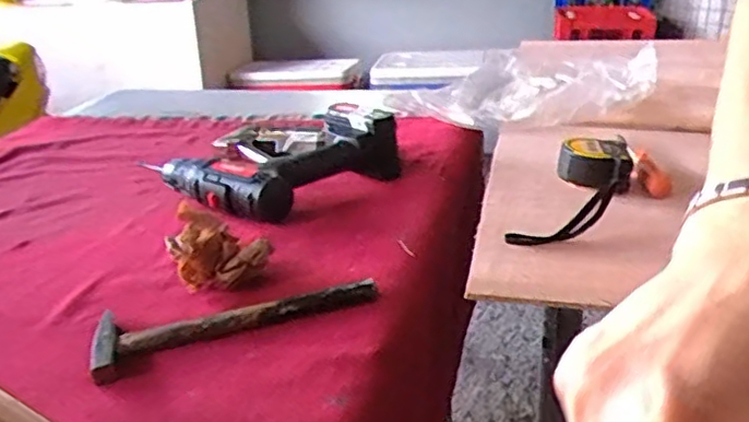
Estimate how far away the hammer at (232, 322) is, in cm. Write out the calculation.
Edges: (89, 366), (371, 278)
True size across the line of sight ≈ 22.0 cm
Size in the image = √((371 − 89)² + (366 − 278)²) = 295 px
Focal length ≈ 700 px
Distance = focal length × true size / size in the image = 700 × 22.0 / 295 = 52.2 cm
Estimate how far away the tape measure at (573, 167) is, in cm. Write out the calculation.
Edges: (505, 240), (624, 139)
True size across the line of sight ≈ 14.2 cm
Size in the image = √((624 − 505)² + (240 − 139)²) = 156 px
Distance = focal length × true size / size in the image = 700 × 14.2 / 156 = 63.7 cm
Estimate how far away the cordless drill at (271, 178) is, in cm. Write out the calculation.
Edges: (177, 191), (394, 113)
True size across the line of sight ≈ 25.6 cm
Size in the image = √((394 − 177)² + (191 − 113)²) = 231 px
Distance = focal length × true size / size in the image = 700 × 25.6 / 231 = 77.6 cm
